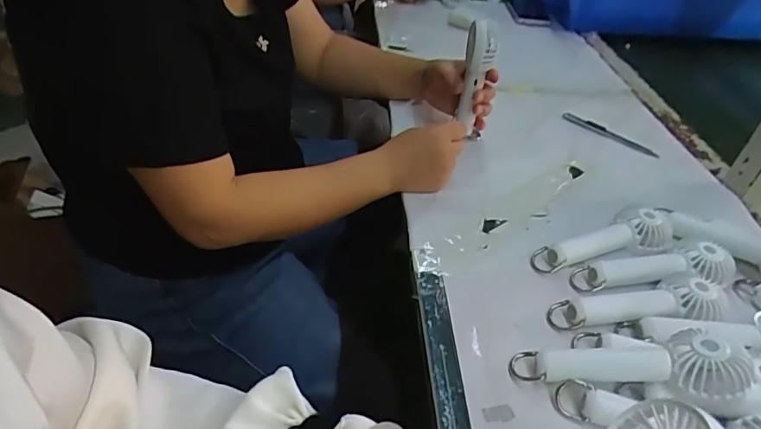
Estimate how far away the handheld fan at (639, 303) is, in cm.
46.1
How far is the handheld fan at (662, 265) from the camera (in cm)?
50.2
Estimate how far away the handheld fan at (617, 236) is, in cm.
52.6
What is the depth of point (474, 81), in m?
0.621
